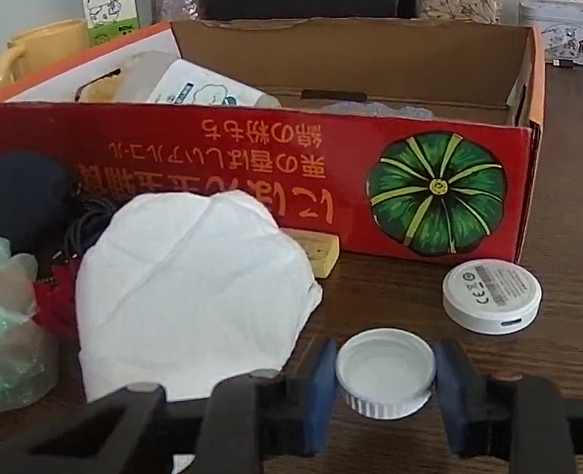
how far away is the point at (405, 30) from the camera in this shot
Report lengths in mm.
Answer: I'd say 414 mm.
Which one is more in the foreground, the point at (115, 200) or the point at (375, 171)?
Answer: Pretty sure it's the point at (375, 171).
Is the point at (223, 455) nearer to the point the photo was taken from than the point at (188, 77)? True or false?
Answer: true
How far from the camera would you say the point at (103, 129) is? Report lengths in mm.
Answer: The depth is 281 mm.
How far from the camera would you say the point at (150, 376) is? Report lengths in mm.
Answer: About 166 mm.
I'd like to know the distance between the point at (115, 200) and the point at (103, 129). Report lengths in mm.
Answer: Estimated: 44 mm.
